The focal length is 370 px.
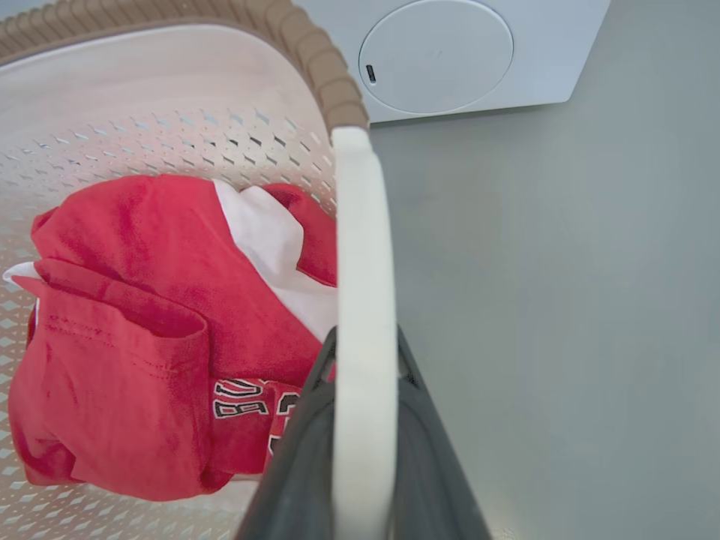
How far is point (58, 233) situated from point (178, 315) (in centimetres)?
8.3

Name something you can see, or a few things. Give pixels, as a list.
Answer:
- round cap [437,57]
- garment [141,330]

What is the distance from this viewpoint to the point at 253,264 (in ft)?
0.616

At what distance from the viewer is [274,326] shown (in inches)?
7.37

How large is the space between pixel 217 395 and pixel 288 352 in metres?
0.047

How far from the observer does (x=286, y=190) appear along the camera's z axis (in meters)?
0.200

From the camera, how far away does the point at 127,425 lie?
172 mm

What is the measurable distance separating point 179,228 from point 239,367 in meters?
0.082

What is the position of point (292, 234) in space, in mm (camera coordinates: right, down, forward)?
(-35, -18, 192)

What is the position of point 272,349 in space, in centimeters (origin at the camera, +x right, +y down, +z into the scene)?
(-4.5, 4.2, 18.9)

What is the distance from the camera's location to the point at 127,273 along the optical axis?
0.663ft

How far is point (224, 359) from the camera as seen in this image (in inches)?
7.69

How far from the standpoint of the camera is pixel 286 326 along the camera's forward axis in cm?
18.6

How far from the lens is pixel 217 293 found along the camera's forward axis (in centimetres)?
19.3

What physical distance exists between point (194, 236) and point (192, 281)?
24mm
